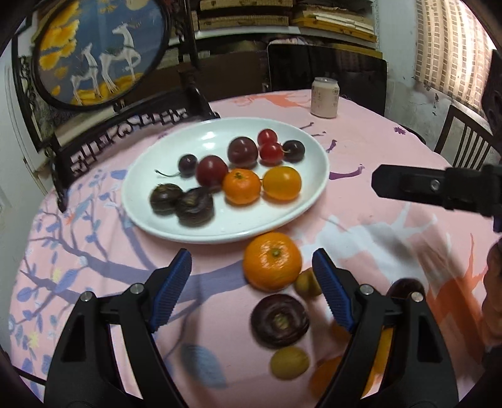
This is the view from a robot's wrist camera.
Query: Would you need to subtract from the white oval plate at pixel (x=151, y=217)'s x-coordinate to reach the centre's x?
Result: No.
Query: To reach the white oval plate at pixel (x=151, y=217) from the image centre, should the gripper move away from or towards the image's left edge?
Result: Towards.
